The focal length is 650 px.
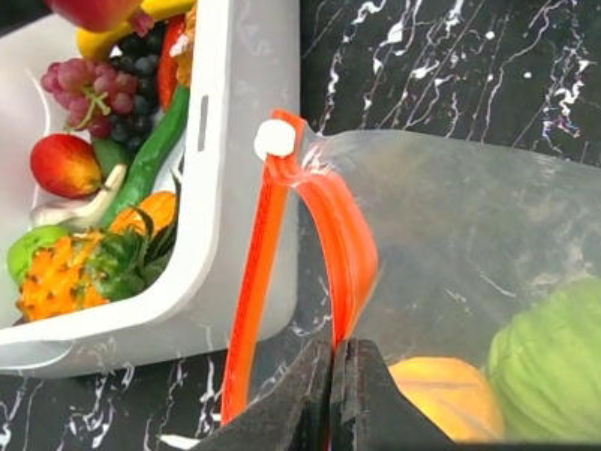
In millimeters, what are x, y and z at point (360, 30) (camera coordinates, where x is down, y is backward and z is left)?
(-157, -538, -50)

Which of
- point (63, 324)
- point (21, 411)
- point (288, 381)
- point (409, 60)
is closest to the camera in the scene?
point (288, 381)

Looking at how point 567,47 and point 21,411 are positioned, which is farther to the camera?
point 21,411

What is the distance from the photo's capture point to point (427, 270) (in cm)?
39.0

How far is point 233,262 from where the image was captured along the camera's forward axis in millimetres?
378

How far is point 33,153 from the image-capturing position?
608 millimetres

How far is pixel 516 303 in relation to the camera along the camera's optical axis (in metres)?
0.361

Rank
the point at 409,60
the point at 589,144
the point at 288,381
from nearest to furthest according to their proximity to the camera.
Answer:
the point at 288,381
the point at 589,144
the point at 409,60

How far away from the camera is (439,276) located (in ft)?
1.268

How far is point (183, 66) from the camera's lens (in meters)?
0.583

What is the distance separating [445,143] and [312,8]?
213 millimetres

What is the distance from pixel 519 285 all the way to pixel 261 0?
274 millimetres

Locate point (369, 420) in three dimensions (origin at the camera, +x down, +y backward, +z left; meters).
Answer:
(0.028, -0.092, -0.010)

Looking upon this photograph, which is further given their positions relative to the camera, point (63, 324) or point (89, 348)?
point (89, 348)

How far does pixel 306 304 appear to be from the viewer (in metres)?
0.459

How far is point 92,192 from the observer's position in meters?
0.603

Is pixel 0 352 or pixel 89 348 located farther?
pixel 89 348

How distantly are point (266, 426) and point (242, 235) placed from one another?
0.968 ft

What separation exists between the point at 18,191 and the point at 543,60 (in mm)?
458

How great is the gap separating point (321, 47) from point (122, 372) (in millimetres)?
313

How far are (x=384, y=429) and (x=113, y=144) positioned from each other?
55.6 cm

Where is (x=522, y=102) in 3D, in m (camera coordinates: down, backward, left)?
(-0.083, -0.432, -0.150)

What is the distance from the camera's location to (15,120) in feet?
2.064
